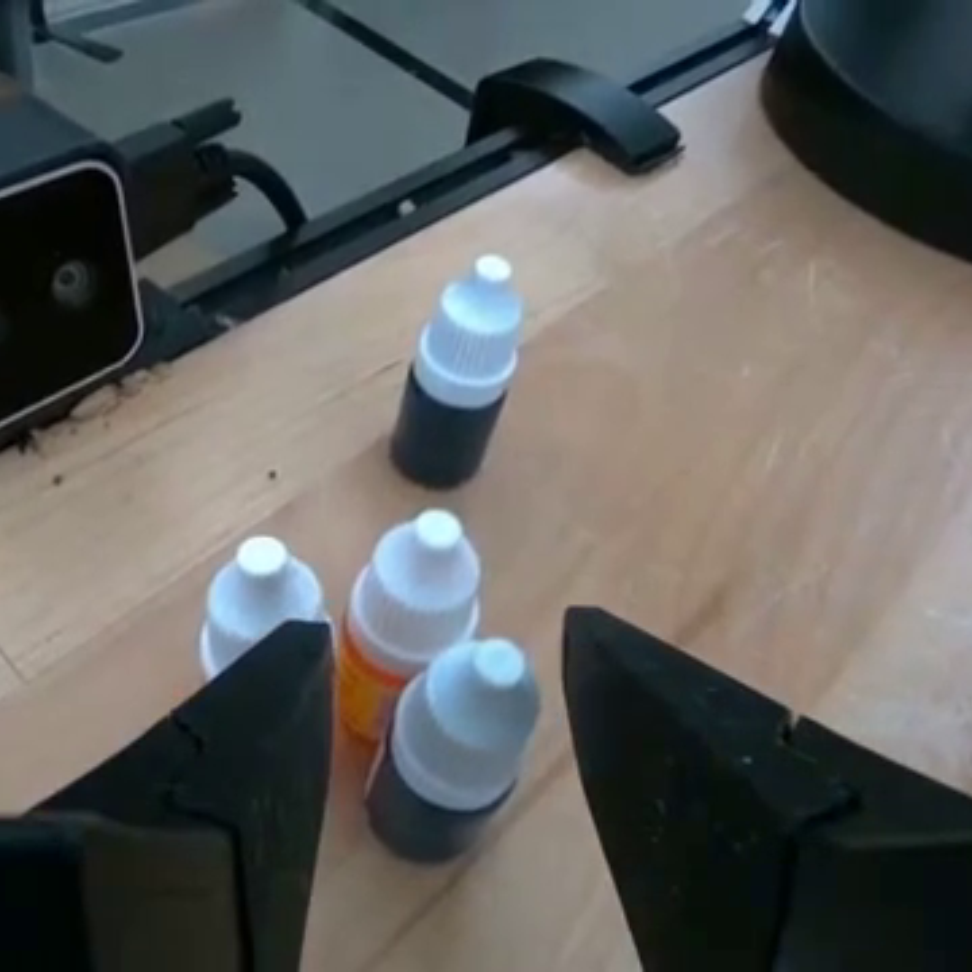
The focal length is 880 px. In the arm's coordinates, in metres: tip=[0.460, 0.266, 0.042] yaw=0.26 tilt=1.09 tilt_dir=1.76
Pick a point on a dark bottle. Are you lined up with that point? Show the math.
Dark bottle: pixel (460, 749)
Where the gripper would land, going straight down: (450, 644)
Gap right in the picture ≈ 0.002 m
Gap up in the picture ≈ -0.012 m
Picture right, in the arm's axes = (cos(yaw), sin(yaw)) = (cos(0.26), sin(0.26)) = (0.966, 0.257)
Picture up, in the arm's axes = (-sin(yaw), cos(yaw)) = (-0.257, 0.966)
Move = gap right × picture right + gap up × picture up = 0.002 × (0.966, 0.257) + (-0.012) × (-0.257, 0.966) = (0.005, -0.011) m
Goal = tip + move = (0.460, 0.266) + (0.005, -0.011) = (0.465, 0.255) m
Length of the move = √(0.005² + (-0.011)²) = 0.012 m
Lined up (within 0.02 m)? 0.012 < 0.02, so yes
